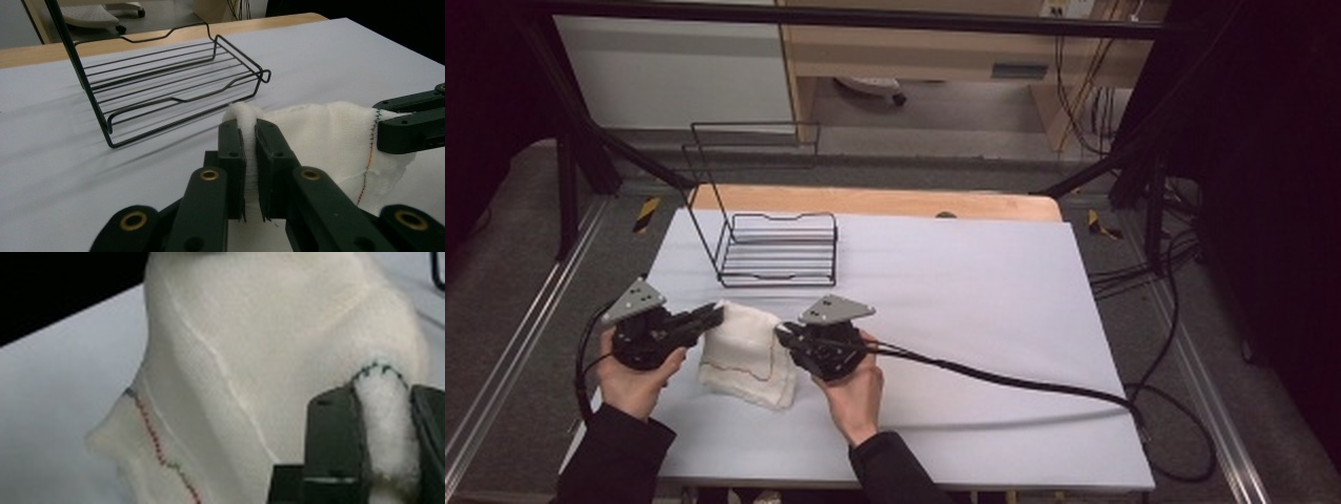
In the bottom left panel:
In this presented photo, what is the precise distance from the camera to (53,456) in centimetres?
28.6

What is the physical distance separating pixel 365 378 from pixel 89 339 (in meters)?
0.267

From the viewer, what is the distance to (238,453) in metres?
0.158

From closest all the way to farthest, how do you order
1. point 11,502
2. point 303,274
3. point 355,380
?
point 355,380 < point 303,274 < point 11,502

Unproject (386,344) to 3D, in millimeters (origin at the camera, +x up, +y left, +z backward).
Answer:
(8, -37, -125)

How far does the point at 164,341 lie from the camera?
180mm

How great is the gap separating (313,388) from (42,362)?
240mm

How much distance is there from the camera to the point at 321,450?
0.080 metres

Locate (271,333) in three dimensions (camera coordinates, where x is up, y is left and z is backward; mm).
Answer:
(12, -14, -154)

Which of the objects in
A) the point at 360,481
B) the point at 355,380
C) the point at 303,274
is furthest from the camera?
the point at 303,274

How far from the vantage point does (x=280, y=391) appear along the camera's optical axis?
149mm

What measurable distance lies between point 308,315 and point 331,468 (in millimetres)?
78

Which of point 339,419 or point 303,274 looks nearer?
point 339,419

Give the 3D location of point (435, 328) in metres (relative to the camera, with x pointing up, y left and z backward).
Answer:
(0.026, -0.110, -0.278)

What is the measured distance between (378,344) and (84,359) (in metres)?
0.238

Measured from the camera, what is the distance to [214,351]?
0.165m

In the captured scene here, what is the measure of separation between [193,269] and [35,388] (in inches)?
7.35

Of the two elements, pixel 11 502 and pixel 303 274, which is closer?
pixel 303 274

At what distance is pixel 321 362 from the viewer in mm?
139

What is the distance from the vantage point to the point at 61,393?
0.320m

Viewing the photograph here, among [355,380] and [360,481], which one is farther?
[355,380]

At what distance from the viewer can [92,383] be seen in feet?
1.053
